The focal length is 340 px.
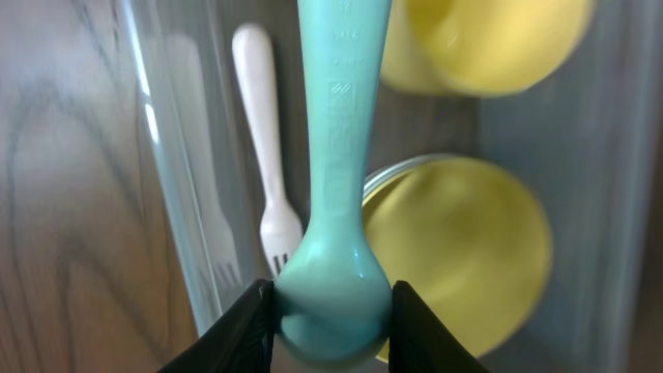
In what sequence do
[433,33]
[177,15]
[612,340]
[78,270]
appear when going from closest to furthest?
1. [433,33]
2. [177,15]
3. [78,270]
4. [612,340]

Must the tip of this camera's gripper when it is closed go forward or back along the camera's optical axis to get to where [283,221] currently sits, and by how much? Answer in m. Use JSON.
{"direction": "forward", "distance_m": 0.119}

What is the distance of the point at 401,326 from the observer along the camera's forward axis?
0.248ft

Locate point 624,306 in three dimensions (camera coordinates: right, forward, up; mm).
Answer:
(257, 290, -105)

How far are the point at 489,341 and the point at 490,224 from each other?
6.8 cm

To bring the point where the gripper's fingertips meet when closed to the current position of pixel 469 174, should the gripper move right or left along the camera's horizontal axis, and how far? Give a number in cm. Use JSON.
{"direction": "right", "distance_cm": 7.5}

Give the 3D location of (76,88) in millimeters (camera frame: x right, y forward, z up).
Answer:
(-144, 190, 55)

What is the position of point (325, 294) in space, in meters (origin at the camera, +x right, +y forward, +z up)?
(-0.001, 0.082, -0.027)

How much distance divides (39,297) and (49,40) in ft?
0.518

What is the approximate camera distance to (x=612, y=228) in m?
0.269

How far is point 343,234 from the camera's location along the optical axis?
8.1 centimetres

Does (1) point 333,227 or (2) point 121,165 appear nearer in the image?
(1) point 333,227

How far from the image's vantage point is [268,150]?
0.687ft

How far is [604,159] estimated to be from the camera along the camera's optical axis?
25.2 cm

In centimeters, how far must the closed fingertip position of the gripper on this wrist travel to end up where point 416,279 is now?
14.0

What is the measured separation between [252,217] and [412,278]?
0.369 feet

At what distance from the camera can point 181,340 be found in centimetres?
23.5

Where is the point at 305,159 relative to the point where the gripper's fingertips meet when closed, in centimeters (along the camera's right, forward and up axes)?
(-1.5, 12.4, 5.2)

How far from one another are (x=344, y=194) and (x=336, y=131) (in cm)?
1.5

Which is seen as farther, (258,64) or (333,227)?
(258,64)

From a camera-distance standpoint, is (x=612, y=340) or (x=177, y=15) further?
(x=612, y=340)

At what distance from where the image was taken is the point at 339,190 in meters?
0.077

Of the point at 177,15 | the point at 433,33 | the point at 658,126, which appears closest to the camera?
the point at 433,33

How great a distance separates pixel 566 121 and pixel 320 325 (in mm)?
247

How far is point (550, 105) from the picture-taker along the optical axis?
235mm

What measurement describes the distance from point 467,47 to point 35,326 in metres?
0.301

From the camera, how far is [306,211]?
0.227 m
